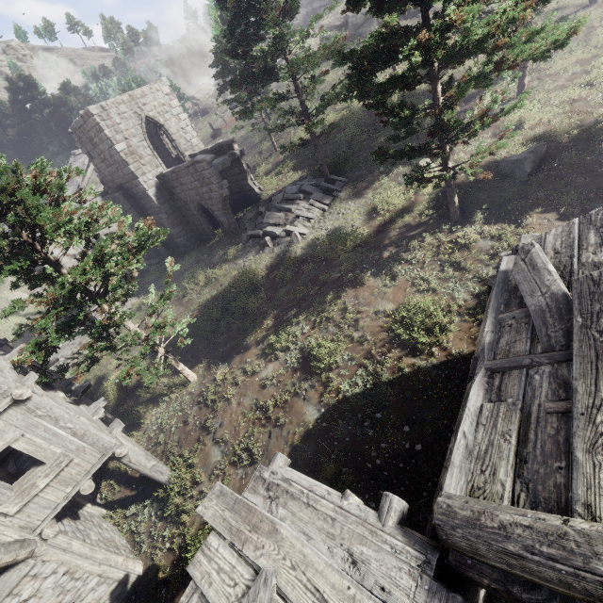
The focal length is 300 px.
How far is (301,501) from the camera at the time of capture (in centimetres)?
378

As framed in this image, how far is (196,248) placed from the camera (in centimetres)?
2197

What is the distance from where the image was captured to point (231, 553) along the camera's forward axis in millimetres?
3732

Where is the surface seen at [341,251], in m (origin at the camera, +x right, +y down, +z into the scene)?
(1.70, -2.14, 12.80)

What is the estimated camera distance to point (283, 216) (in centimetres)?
1672

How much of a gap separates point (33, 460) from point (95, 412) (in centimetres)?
191

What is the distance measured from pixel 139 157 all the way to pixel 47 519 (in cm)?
1948

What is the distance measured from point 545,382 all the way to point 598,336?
0.65 meters

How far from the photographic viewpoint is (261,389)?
10.3 m

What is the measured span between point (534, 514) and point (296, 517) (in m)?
2.51

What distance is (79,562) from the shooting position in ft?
24.4

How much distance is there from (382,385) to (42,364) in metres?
9.33

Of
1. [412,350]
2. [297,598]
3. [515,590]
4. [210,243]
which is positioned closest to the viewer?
[515,590]

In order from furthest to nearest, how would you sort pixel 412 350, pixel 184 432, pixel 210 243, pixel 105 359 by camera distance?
pixel 210 243 → pixel 105 359 → pixel 184 432 → pixel 412 350

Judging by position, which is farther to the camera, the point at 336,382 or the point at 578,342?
the point at 336,382

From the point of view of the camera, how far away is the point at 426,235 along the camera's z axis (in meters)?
11.5

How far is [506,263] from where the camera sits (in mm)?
5039

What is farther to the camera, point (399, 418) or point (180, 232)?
point (180, 232)

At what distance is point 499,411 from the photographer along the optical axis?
3.27m

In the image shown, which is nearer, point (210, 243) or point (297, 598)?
point (297, 598)

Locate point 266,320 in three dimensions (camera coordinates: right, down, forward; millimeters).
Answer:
(-1435, 784, 12242)

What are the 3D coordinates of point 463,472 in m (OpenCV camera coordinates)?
(1.66, 1.76, 3.10)

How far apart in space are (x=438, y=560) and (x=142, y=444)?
12.4m
